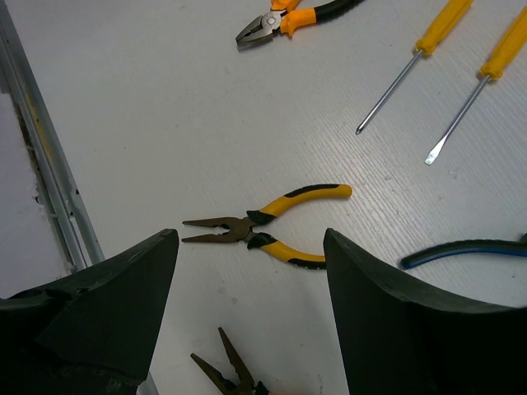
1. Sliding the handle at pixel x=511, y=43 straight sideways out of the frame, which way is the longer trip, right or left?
left
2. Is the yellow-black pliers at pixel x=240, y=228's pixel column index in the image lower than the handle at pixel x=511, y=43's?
yes
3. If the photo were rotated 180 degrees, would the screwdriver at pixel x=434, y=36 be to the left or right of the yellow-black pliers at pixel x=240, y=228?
left
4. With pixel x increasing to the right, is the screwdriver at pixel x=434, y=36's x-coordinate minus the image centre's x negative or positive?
positive
